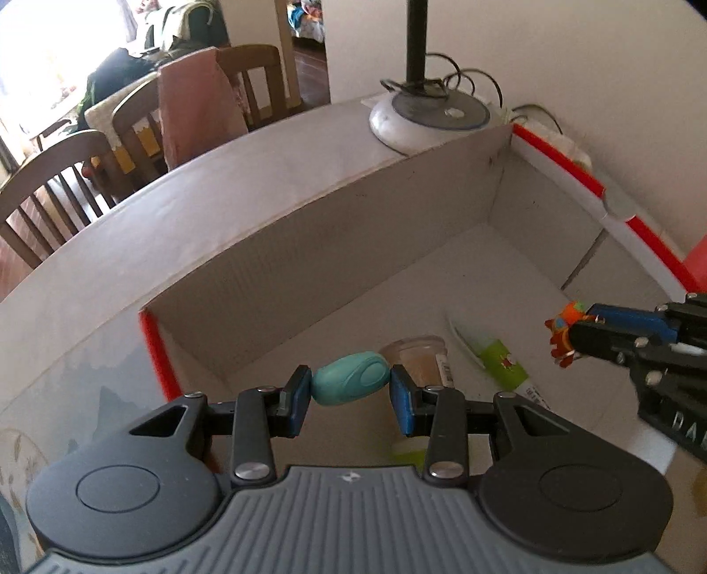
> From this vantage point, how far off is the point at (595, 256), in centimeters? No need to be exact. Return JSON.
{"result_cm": 19}
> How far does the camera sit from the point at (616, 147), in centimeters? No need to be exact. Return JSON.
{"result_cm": 33}
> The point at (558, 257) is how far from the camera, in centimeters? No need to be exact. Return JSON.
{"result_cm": 23}
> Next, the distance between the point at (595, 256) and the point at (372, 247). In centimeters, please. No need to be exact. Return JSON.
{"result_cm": 17}
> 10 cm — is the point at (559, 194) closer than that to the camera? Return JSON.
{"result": false}
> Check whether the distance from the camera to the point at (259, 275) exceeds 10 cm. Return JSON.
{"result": true}
